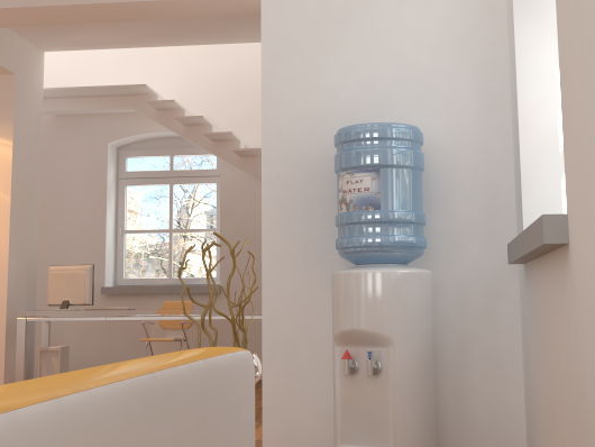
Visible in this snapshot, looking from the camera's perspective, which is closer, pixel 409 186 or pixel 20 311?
pixel 409 186

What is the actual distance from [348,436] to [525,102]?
1.52 m

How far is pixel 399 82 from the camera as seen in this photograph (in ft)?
14.6

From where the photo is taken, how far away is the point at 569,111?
2600 mm

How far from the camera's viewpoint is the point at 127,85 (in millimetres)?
10152

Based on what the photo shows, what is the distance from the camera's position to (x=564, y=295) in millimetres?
2863

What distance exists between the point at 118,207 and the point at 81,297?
2500 millimetres

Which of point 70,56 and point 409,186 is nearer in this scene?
point 409,186

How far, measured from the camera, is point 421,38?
4.45m

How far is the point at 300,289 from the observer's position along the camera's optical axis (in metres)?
4.43

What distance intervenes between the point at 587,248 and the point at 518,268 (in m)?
1.94

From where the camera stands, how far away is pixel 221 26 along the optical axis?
367 inches

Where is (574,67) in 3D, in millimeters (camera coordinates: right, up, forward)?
(699, 392, 2489)

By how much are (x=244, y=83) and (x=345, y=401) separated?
752 cm

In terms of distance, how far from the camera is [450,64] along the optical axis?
442 cm

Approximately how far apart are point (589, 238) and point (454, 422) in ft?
6.89

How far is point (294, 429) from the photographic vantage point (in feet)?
14.4

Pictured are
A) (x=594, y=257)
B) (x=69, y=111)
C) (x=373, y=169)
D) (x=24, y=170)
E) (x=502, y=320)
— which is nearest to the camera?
(x=594, y=257)

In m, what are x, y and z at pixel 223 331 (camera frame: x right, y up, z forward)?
(-0.80, -1.17, 10.95)

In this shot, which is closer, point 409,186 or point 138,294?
point 409,186

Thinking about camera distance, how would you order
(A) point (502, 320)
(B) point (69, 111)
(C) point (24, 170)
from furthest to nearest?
(B) point (69, 111) > (C) point (24, 170) > (A) point (502, 320)

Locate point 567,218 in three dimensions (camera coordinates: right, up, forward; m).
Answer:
(0.73, 0.01, 2.71)

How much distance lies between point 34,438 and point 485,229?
11.4 ft
